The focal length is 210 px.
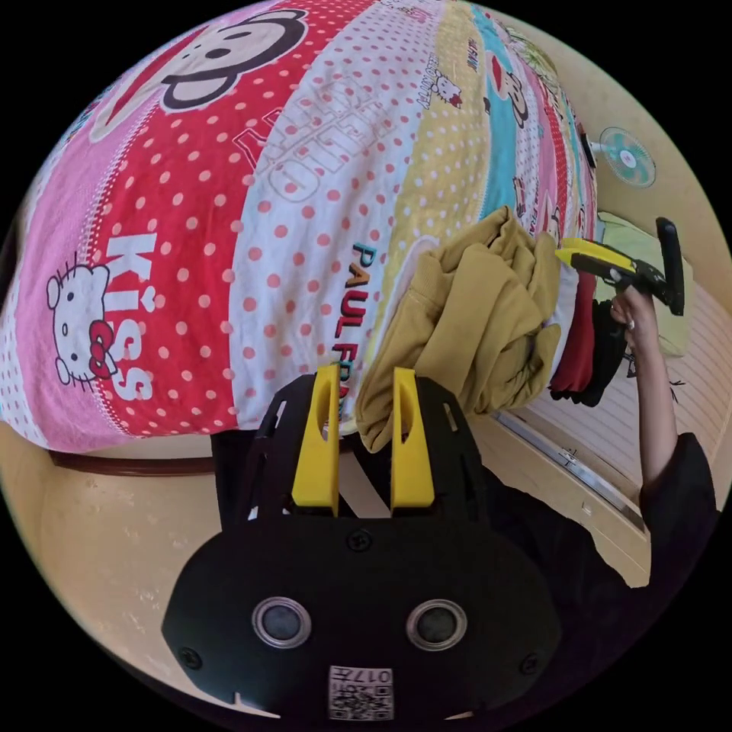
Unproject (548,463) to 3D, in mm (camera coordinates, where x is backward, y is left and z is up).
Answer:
(-1385, -1570, -785)

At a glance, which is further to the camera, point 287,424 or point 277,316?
point 277,316

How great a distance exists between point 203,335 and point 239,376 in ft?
0.128

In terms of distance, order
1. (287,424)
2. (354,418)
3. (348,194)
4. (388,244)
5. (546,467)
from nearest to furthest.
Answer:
(287,424), (348,194), (388,244), (354,418), (546,467)

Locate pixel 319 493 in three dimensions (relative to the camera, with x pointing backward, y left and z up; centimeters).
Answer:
(-6.3, 1.6, -3.9)

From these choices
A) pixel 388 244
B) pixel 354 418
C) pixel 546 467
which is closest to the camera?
pixel 388 244

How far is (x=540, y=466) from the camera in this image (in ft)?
4.419

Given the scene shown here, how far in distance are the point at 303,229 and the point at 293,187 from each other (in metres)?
0.032

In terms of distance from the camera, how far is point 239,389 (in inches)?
5.64

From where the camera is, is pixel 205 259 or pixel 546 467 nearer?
pixel 205 259

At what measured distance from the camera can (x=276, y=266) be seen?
0.123 meters

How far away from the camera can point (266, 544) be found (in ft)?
0.140

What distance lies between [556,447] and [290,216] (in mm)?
2348

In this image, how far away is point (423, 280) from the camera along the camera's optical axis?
17.3cm

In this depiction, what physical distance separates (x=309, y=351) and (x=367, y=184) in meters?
0.141

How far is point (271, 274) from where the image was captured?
124 millimetres

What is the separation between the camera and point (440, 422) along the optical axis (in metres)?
0.087

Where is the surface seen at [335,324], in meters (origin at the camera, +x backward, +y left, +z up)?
(-0.165, 0.027, 0.039)

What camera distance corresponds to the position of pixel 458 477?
6.7 centimetres

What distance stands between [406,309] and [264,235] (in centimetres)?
12.4

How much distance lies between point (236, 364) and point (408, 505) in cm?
13.9

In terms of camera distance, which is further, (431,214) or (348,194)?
(431,214)

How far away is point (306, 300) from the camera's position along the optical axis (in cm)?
14.4
